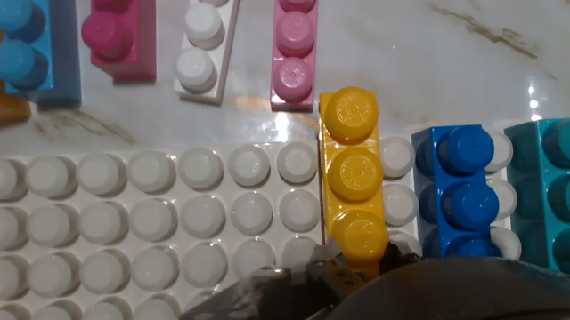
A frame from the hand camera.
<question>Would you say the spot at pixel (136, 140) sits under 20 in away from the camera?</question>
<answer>yes</answer>
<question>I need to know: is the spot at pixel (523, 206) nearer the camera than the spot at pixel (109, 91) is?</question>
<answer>yes</answer>
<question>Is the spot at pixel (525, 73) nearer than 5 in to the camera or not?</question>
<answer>no</answer>
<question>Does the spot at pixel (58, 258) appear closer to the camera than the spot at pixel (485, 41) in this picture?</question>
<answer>yes</answer>
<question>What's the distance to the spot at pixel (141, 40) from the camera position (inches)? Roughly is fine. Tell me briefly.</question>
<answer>The spot at pixel (141, 40) appears at a camera distance of 11 in.</answer>
